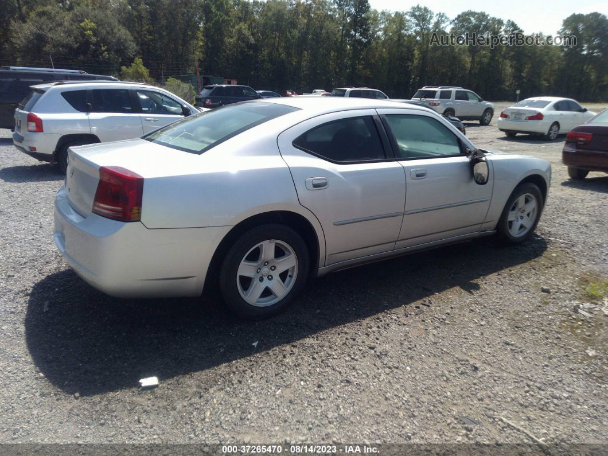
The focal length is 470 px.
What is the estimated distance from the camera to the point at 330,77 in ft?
177

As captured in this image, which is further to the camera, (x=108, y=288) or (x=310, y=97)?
(x=310, y=97)

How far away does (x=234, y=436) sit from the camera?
244 cm

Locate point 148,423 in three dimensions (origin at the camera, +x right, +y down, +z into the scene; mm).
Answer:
(-835, 1049, 2510)

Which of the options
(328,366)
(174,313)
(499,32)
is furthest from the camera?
(499,32)

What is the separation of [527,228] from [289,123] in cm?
333

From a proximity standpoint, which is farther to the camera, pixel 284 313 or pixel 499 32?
pixel 499 32

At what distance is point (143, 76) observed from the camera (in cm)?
2438

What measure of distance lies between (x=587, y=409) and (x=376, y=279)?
2061 millimetres

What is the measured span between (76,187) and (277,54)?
52.2 meters

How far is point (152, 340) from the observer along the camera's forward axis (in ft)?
10.8

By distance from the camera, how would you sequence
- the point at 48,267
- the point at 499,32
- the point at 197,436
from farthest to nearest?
the point at 499,32 → the point at 48,267 → the point at 197,436

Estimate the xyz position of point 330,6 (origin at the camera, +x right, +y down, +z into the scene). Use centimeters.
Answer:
(298, -2526, 5341)

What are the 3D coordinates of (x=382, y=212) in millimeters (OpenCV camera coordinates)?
(670, -131, 3975)

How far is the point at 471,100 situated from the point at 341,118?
2201 centimetres

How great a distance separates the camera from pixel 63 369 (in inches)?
115

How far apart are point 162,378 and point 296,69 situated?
171 ft

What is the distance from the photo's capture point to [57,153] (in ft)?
27.6

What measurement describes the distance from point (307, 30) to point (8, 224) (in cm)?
5229

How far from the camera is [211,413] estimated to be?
2607 mm

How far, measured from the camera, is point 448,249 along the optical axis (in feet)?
17.7

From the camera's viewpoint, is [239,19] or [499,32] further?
[499,32]

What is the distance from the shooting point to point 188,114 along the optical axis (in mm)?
9594
